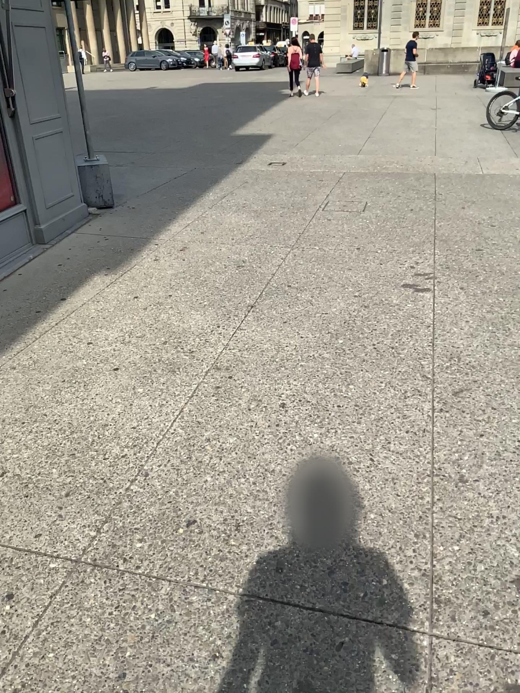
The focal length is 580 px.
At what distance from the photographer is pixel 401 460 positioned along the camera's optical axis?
7.56 feet

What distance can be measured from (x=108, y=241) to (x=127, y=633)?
12.6 ft

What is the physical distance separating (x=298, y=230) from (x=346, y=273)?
101 cm

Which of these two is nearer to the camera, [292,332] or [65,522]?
[65,522]

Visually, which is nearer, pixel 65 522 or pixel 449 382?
pixel 65 522

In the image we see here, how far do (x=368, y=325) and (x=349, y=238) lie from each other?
155cm

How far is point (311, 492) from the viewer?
2162 millimetres

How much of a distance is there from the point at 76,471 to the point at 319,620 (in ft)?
3.75

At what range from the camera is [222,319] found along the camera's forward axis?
3533 mm

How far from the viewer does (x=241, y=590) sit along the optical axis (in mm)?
1780

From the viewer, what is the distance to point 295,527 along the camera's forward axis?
201 cm

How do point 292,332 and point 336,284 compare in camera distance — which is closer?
point 292,332

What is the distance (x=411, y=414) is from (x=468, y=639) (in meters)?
1.09

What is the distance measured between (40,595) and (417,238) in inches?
152

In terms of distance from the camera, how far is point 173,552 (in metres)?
1.92

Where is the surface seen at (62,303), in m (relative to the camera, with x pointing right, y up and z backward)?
(-1.32, 0.24, -3.86)

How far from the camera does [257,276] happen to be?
413cm

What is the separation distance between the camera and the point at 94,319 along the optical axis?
3602 millimetres

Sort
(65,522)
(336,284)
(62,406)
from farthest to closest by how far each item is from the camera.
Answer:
(336,284) > (62,406) > (65,522)

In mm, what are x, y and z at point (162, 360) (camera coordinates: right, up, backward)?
(-520, -114, -3107)

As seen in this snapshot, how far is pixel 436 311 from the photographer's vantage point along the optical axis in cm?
353

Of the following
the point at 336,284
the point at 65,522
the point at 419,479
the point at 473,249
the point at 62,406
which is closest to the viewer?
the point at 65,522

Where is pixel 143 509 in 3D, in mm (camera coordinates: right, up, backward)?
(-422, -622, -2107)
